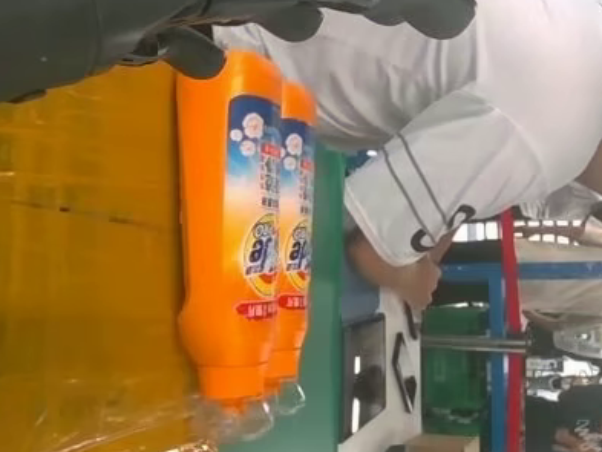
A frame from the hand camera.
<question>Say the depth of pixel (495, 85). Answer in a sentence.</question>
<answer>Along the camera's viewing axis, pixel (495, 85) is 751 mm out.</answer>
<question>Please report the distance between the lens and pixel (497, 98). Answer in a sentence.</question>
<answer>Relative to the camera, pixel (497, 98) sits at a depth of 751 mm.</answer>
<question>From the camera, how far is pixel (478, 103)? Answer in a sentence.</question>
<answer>Pixel (478, 103) has a depth from the camera of 751 mm.</answer>
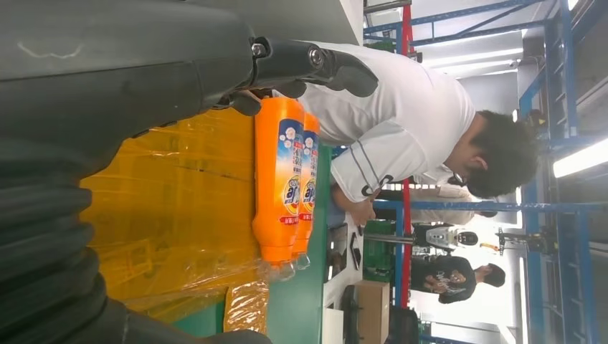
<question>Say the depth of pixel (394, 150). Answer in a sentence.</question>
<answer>Along the camera's viewing axis, pixel (394, 150) is 742 mm out.</answer>
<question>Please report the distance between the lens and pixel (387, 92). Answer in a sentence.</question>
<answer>Relative to the camera, pixel (387, 92) sits at a depth of 742 mm.</answer>
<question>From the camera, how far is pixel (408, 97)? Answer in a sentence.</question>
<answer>Pixel (408, 97) has a depth from the camera of 742 mm.</answer>
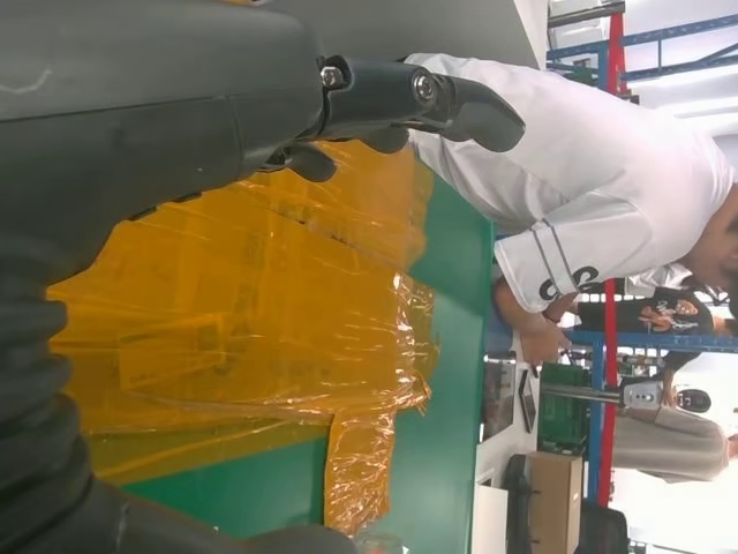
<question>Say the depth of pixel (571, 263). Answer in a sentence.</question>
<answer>Along the camera's viewing axis, pixel (571, 263) is 756 mm out.</answer>
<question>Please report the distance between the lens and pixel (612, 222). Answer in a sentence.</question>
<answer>Relative to the camera, pixel (612, 222) sits at a depth of 731 mm.</answer>
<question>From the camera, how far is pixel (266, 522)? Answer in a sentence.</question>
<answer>Pixel (266, 522) has a depth from the camera of 382 mm.</answer>
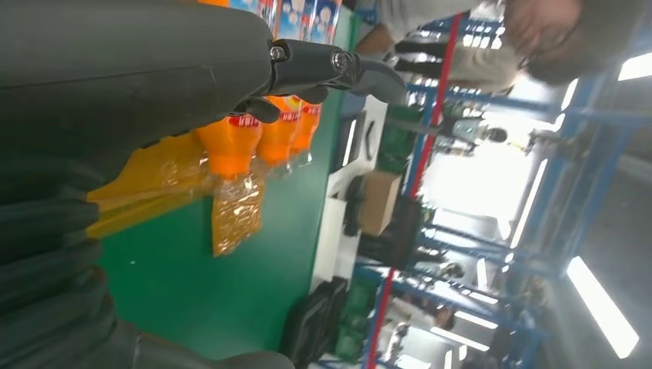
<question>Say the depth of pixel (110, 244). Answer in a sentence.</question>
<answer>Along the camera's viewing axis, pixel (110, 244) is 318 mm out.</answer>
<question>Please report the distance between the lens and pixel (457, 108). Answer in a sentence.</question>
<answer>Relative to the camera, pixel (457, 108) sits at a depth of 2847 mm.</answer>
